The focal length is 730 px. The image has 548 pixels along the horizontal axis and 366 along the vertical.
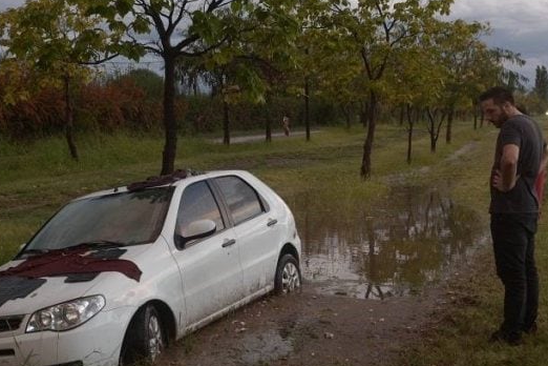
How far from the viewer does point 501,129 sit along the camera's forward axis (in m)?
5.73

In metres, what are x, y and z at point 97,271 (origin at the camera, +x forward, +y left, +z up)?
(5.40, 1.31, -0.66)

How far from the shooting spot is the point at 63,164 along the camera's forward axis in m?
25.3

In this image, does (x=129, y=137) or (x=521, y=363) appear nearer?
(x=521, y=363)

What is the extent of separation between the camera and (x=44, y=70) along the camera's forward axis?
8.89 m

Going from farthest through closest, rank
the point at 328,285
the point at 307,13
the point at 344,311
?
the point at 307,13 → the point at 328,285 → the point at 344,311

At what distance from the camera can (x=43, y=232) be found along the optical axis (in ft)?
21.9

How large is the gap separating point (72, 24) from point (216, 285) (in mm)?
17540

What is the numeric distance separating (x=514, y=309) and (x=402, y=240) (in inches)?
255

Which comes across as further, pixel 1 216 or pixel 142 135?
pixel 142 135

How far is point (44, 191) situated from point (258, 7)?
11.3 metres

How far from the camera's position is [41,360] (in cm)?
486

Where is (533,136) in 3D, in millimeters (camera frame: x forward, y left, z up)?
(5671, -1985, 357)

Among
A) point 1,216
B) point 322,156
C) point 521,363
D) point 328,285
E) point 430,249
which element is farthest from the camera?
point 322,156

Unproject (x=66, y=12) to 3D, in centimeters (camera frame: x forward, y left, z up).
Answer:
(2194, 624, 513)

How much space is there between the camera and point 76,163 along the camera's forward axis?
2574cm

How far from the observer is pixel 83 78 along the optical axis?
72.1 feet

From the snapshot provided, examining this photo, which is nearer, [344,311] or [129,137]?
[344,311]

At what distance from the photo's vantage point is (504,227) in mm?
5692

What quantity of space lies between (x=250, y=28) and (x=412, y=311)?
4.05m

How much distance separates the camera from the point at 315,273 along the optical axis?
9.58 metres

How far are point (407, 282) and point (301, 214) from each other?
669 centimetres

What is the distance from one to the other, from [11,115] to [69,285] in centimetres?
2494
